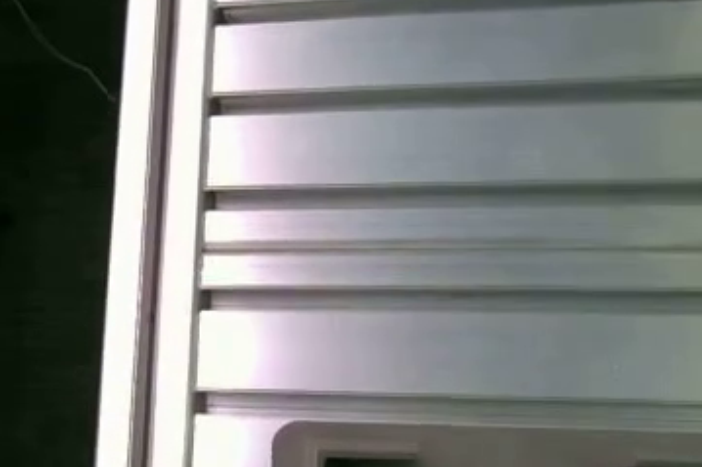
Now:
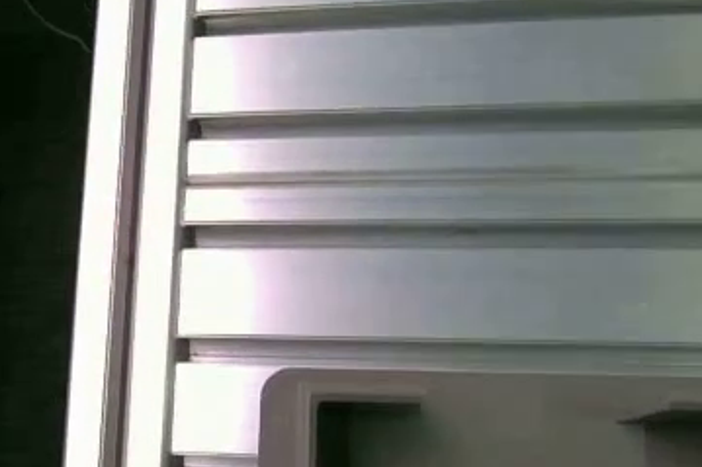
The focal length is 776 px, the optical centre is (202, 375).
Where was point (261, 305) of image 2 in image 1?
[273, 362]
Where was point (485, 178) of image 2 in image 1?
[477, 247]
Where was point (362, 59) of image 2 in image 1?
[365, 138]
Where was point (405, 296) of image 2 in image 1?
[404, 354]
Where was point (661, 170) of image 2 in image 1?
[636, 241]
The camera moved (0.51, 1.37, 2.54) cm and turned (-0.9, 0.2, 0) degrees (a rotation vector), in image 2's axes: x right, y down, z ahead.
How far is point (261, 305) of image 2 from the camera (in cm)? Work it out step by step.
Match in image 1: (273, 362)
Lens distortion: small
Corrected for the turn = (273, 362) rotated by (0.9, -0.2, 0) degrees = (270, 350)
Shift in y = 350 - 305 = 45 px
Pixels from centre = 350 - 375 = -25 px
Depth = (focal length × move down - pixels from centre × move ahead) / shift = (776 × 1.37 - (-25) × 2.54) / 45 = (1063.12 - (-63.5)) / 45 = 1126.62 / 45 = 25.0 cm
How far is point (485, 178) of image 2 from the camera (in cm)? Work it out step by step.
Match in image 1: (477, 247)
Lens distortion: small
Corrected for the turn = (477, 247) rotated by (0.9, -0.2, 0) degrees = (475, 235)
Shift in y = 235 - 178 = 57 px
Pixels from centre = 235 - 375 = -140 px
Depth = (focal length × move down - pixels from centre × move ahead) / shift = (776 × 1.37 - (-140) × 2.54) / 57 = (1063.12 - (-355.6)) / 57 = 1418.72 / 57 = 24.9 cm
